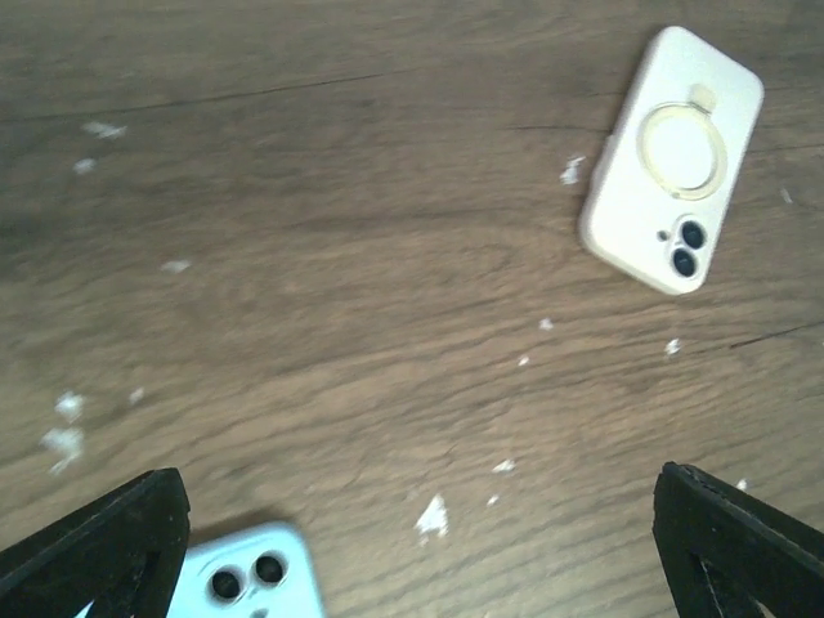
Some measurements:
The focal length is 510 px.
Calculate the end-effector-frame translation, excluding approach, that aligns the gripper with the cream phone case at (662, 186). right: 0.134 m, up: 0.019 m
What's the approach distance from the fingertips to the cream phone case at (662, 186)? approx. 0.207 m
